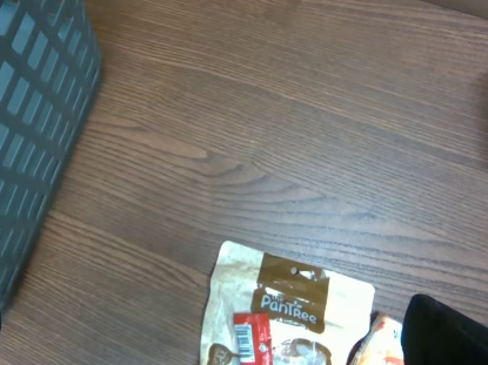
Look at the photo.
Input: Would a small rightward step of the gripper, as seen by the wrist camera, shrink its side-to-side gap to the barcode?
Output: yes
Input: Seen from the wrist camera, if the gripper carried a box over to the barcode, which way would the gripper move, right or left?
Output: right
